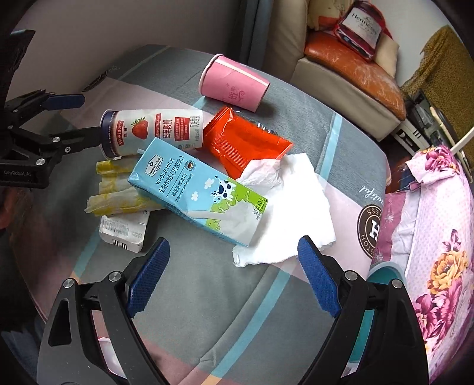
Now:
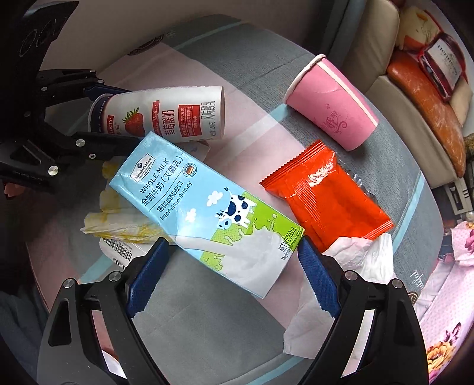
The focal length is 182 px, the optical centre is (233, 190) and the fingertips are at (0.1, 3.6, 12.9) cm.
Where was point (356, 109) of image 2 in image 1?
[248, 80]
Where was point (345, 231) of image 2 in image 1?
[255, 157]
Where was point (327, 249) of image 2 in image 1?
[243, 172]
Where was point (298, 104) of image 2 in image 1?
[209, 92]
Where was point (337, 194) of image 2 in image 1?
[240, 134]
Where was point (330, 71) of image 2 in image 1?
[224, 62]
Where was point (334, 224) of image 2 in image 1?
[245, 155]
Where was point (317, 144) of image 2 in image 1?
[222, 110]
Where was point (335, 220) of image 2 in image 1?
[246, 152]
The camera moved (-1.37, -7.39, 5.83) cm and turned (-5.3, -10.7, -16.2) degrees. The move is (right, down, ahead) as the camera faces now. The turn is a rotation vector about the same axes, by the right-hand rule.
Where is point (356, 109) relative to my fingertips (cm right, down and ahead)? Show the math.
Same point in image 1: (248, 80)
Lens distortion: large, but it mostly cancels out here
Corrected for the turn = (248, 80) rotated by (5.3, 10.7, 16.2) degrees = (322, 64)
Disparity in y = 64 - 109 = -45 px
Pixels from centre = 64 - 190 = -126 px
Depth = (focal length * move down - pixels from centre * move ahead) / disparity = (182 * (-7.39) - (-126) * 5.83) / (-45) = (-1344.98 - (-734.58)) / (-45) = -610.4 / (-45) = 13.6 cm
Right of the camera: about 12.0 cm
Down from the camera: about -7.9 cm
Offset = (right, down, depth) - fingertips = (12.0, -7.9, 13.6) - (0.1, 3.6, 12.9) = (11.9, -11.5, 0.7) cm
Is that point where the fingertips would close? no
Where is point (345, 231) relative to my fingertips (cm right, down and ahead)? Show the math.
Same point in image 1: (255, 157)
Lens distortion: too large to triangulate
Depth by eye: about 12.3 cm
Right of the camera: about 8.9 cm
Down from the camera: about 3.2 cm
Offset = (right, down, depth) - fingertips = (8.9, 3.2, 12.3) - (0.1, 3.6, 12.9) = (8.8, -0.4, -0.6) cm
Is that point where the fingertips would close? no
